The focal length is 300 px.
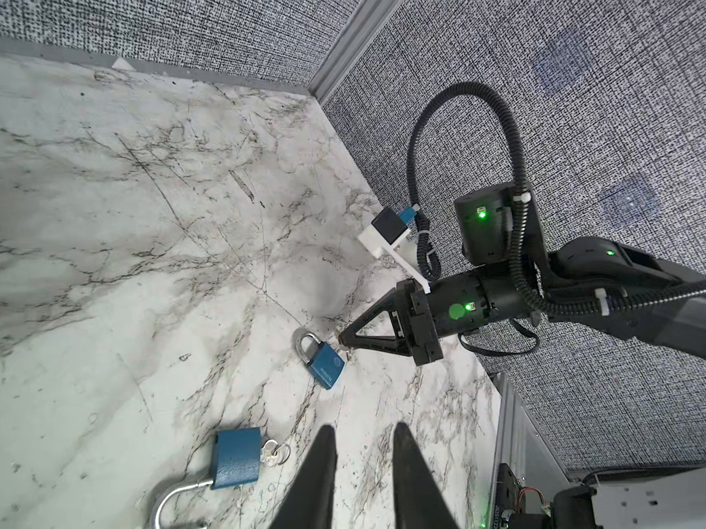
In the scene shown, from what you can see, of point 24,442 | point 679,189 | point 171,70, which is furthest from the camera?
point 679,189

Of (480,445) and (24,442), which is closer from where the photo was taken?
(24,442)

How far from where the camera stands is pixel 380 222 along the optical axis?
0.307 meters

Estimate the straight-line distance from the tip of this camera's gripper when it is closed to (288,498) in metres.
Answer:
0.035

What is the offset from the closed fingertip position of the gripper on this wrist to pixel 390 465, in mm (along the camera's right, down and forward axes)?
(42, 170, 252)

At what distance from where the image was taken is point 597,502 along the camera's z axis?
1.120 ft

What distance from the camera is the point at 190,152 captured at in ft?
1.133

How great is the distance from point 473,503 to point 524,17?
2.263 feet

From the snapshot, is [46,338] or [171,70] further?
[171,70]

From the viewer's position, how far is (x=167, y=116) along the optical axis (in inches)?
13.54

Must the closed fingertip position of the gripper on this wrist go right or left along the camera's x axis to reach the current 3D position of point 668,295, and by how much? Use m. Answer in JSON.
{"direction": "right", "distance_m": 0.238}

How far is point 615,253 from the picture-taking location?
247mm

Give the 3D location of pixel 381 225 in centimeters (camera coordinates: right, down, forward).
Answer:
(3.1, -3.7, 30.6)

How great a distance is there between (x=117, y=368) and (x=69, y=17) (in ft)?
1.071

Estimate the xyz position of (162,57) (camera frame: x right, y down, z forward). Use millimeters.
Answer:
(-240, -245, 389)

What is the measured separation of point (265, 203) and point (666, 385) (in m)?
0.759

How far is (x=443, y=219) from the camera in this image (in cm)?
62.4

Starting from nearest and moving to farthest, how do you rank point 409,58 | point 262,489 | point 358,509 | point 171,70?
1. point 262,489
2. point 358,509
3. point 171,70
4. point 409,58

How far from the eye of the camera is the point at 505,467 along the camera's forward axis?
0.486 metres

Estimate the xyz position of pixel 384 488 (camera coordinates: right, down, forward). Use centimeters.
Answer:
(3.6, 23.5, 32.7)

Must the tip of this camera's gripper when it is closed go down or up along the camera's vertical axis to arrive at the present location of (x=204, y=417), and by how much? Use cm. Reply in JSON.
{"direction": "down", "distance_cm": 6.4}

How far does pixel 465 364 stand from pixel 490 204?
0.398m

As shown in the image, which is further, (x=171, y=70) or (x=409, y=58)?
(x=409, y=58)

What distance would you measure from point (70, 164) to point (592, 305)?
444 millimetres

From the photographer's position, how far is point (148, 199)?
28.9 cm

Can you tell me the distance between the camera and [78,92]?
289 millimetres
